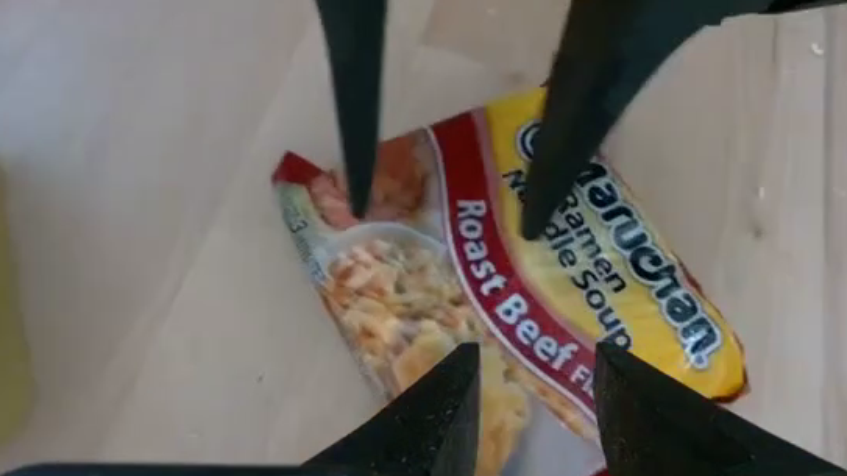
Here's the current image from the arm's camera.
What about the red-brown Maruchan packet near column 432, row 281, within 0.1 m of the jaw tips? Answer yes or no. Yes
